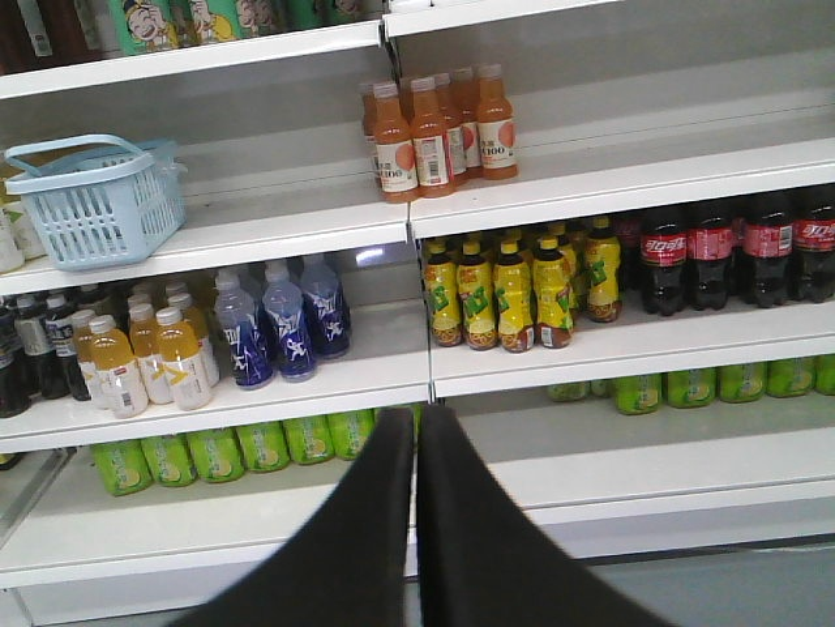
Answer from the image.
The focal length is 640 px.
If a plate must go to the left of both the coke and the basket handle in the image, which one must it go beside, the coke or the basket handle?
the basket handle

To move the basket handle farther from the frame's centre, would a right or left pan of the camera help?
right

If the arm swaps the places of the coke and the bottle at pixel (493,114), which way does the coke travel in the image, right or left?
left

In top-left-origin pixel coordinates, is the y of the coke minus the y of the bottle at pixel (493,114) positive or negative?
positive

